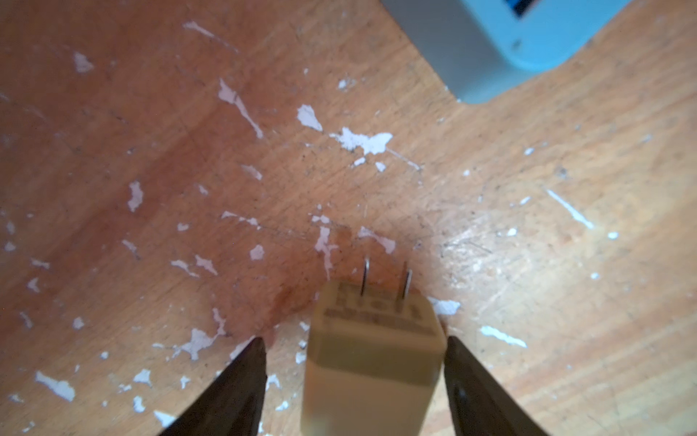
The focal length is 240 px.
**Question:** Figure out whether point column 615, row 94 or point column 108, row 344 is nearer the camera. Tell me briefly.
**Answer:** Point column 615, row 94 is closest.

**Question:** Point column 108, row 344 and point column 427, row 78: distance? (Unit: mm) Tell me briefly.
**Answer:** 166 millimetres or so.

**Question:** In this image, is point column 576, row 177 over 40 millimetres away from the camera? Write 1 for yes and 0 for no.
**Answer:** 1

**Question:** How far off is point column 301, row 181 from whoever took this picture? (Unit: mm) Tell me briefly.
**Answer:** About 88 millimetres from the camera.

